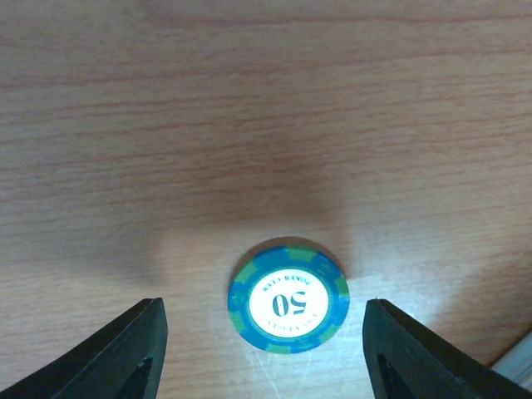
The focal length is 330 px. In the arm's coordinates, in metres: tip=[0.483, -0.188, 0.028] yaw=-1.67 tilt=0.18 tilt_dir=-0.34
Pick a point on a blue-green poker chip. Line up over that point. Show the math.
Blue-green poker chip: pixel (288, 306)
Spot straight below the gripper: (263, 298)
Offset right in the image ≈ 0.008 m
Offset up in the image ≈ -0.003 m
Image right, in the arm's axes = (cos(yaw), sin(yaw)) = (cos(-1.67), sin(-1.67)) = (-0.099, -0.995)
Image up, in the arm's axes = (-sin(yaw), cos(yaw)) = (0.995, -0.099)
Move = offset right × image right + offset up × image up = 0.008 × (-0.099, -0.995) + (-0.003) × (0.995, -0.099) = (-0.004, -0.008) m
Goal = tip + move = (0.483, -0.188) + (-0.004, -0.008) = (0.479, -0.196) m
Length of the move = √((-0.004)² + (-0.008)²) = 0.009 m
Already lined up (within 0.02 m)? 0.009 < 0.02, so yes
